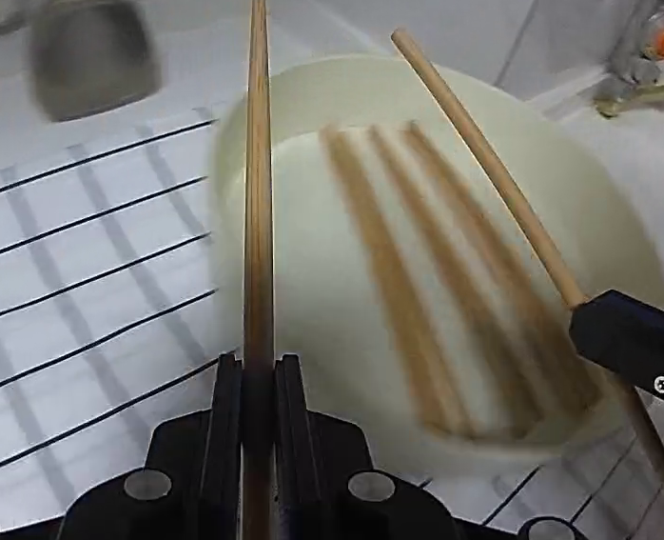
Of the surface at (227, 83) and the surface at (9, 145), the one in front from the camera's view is the surface at (9, 145).
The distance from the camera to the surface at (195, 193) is 36.3 cm.
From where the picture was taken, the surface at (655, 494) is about 31.8 cm away.
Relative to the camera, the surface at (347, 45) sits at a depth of 48.6 cm.
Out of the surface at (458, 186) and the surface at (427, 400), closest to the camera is the surface at (427, 400).
